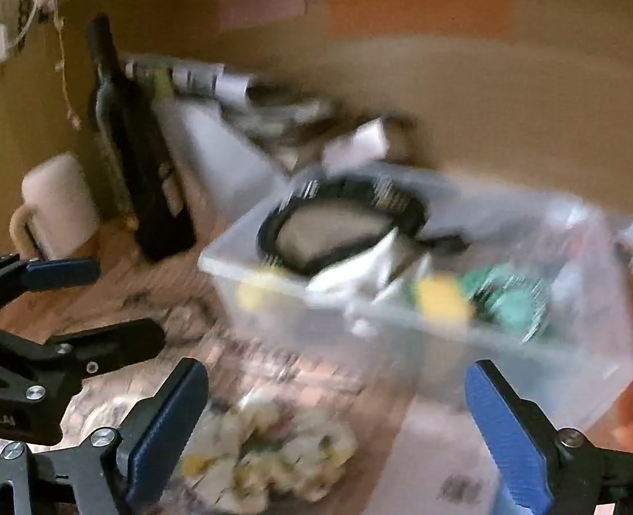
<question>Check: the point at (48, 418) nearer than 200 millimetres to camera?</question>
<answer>yes</answer>
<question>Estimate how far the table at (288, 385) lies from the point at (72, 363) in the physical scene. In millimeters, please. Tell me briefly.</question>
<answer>140 millimetres or so.</answer>
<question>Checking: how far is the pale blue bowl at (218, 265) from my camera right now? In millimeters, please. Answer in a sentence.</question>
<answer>I can't tell, because I don't see any pale blue bowl.</answer>
